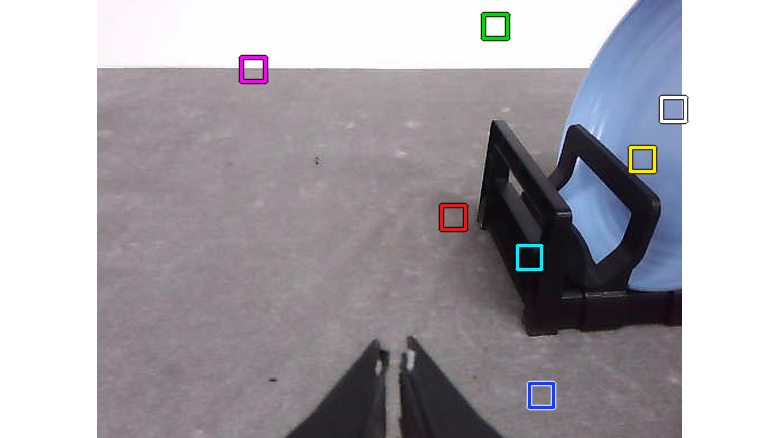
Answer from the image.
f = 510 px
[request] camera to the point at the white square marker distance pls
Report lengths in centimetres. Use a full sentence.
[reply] The point at the white square marker appears at a camera distance of 32.5 centimetres.
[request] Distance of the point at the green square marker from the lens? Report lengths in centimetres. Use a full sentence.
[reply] The camera sees the point at the green square marker at a depth of 68.3 centimetres.
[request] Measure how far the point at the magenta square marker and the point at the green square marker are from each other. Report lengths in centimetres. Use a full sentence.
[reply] A string stretched from the point at the magenta square marker to the point at the green square marker would measure 32.3 centimetres.
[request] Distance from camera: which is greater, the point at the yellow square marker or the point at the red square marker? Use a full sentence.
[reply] Of the point at the yellow square marker and the point at the red square marker, the more distant from the viewpoint is the point at the red square marker.
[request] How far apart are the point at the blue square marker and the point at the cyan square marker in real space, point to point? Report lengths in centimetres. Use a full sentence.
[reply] The estimated distance from the point at the cyan square marker to the point at the blue square marker is 7.6 centimetres.
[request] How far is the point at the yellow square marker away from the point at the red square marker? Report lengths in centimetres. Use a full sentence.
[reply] The distance from the point at the yellow square marker to the point at the red square marker is 13.3 centimetres.
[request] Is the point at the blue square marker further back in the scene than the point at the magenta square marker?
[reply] No.
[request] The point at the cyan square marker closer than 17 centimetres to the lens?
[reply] No.
